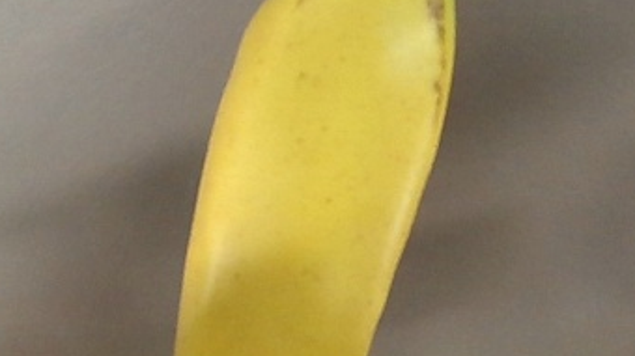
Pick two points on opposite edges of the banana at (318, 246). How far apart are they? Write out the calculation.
Real size ≈ 3.3 cm
Edges: (195, 213), (395, 267)
Size in pixels = sqrt((395 - 195)^2 + (267 - 213)^2) = 207 px
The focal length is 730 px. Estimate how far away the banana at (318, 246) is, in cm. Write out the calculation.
Depth = focal length * real size / size in pixels = 730 * 3.3 / 207 = 11.6 cm
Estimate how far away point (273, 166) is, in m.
0.11
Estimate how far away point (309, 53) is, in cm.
10.6
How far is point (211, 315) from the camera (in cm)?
11.6
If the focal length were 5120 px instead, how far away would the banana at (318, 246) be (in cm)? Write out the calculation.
Depth = focal length * real size / size in pixels = 5120 * 3.3 / 207 = 81.6 cm
